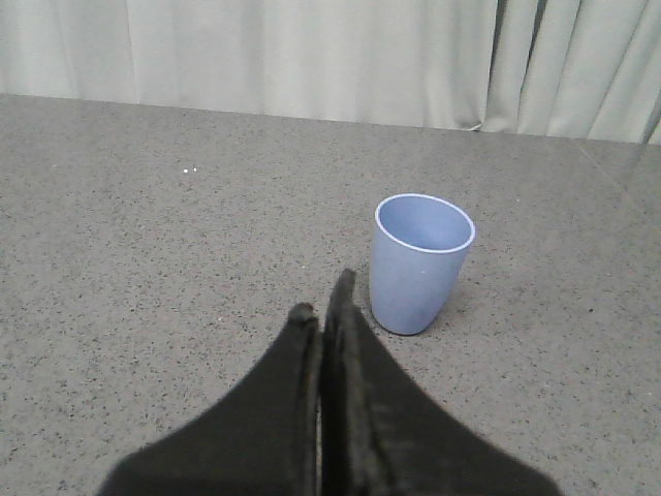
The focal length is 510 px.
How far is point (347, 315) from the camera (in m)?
0.107
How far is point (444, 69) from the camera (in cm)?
74.9
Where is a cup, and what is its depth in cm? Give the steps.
Pixel: (423, 238)
Opposite edges: (381, 325), (436, 197)
Size in pixels = sqrt((436 - 381)^2 + (325 - 197)^2) = 139 px
Actual size ≈ 12.0 cm
Depth = focal length * actual size / size in pixels = 510 * 12.0 / 139 = 44.0 cm
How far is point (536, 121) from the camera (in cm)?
80.6
